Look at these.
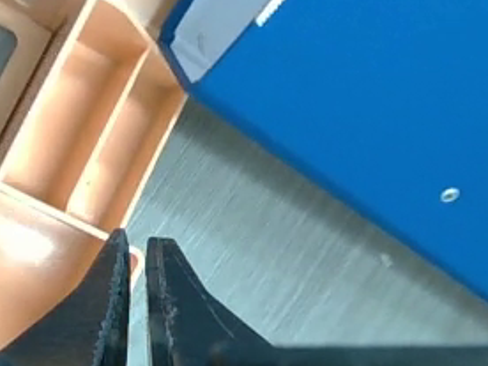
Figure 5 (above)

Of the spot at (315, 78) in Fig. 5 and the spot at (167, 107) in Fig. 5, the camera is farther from the spot at (167, 107) in Fig. 5.
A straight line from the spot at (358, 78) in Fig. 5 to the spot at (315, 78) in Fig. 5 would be 1.6 cm long.
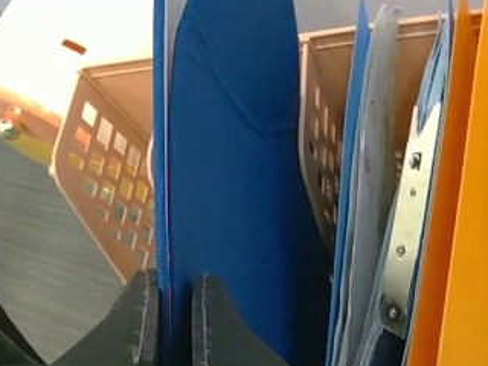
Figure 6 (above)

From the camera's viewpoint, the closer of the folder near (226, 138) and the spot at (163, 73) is the spot at (163, 73).
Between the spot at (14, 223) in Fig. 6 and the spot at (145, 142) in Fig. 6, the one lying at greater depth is the spot at (14, 223) in Fig. 6.
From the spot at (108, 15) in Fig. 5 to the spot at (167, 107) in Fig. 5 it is 6.7 cm.
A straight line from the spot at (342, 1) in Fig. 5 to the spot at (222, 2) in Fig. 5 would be 4.2 cm long.
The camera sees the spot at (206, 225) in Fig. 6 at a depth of 15.9 cm.
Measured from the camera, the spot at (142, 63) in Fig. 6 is 43.1 cm away.
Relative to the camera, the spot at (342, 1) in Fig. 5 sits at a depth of 24.4 cm.
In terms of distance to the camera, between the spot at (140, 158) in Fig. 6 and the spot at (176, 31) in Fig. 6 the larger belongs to the spot at (140, 158) in Fig. 6.
